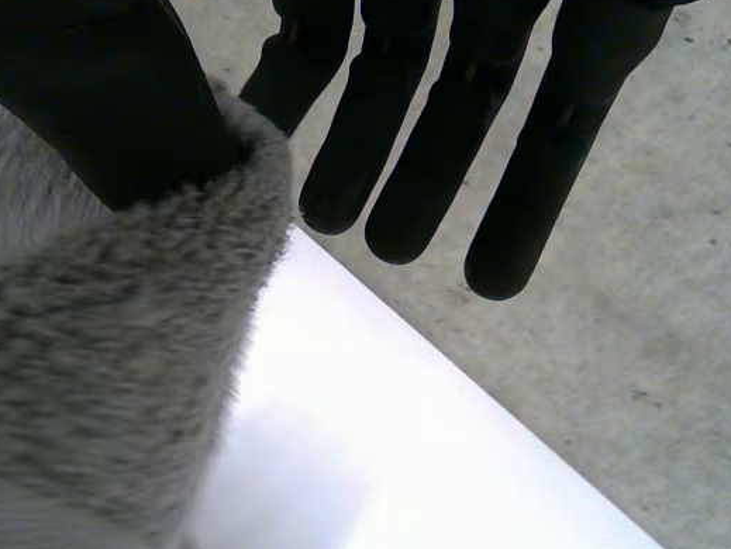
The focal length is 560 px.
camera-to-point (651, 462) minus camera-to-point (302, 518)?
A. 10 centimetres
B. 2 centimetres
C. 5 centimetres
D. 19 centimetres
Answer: D
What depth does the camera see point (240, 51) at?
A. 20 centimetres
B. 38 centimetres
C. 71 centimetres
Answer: C
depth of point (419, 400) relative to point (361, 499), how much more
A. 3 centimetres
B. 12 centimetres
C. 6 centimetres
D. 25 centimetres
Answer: B
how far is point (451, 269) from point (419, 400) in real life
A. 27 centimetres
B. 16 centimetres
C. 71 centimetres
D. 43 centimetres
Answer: B
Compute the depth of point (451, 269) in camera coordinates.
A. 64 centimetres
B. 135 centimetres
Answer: A
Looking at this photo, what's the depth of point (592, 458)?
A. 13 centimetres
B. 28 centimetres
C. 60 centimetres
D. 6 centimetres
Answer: C
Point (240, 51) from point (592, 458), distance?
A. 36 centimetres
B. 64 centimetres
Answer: B
